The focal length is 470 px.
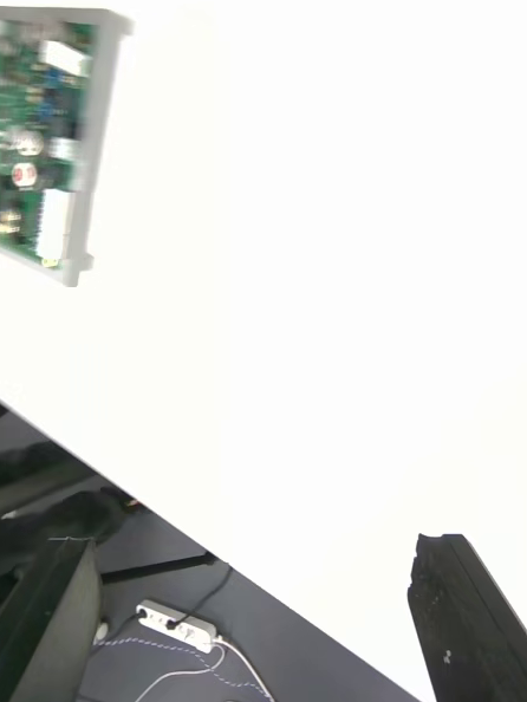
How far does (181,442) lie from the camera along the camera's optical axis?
1.630 feet

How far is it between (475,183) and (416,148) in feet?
0.18

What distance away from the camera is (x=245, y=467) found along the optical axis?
0.46 meters

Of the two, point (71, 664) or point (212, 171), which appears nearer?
point (71, 664)

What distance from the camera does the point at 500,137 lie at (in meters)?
0.33

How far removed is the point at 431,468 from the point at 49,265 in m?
0.34

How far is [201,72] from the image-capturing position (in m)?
0.45

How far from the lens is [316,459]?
42.1 centimetres

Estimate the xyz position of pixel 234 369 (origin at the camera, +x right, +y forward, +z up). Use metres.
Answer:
(-0.028, 0.456, -0.018)

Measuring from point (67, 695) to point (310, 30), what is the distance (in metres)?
0.46

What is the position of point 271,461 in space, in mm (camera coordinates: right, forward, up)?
(7, 444, -105)

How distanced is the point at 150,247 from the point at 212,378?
6.19 inches

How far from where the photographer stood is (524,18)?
314mm

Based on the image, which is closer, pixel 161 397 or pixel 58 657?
pixel 58 657

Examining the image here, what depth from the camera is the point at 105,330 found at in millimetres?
538

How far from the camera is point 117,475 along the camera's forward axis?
0.55 metres

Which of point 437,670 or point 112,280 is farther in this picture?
point 112,280
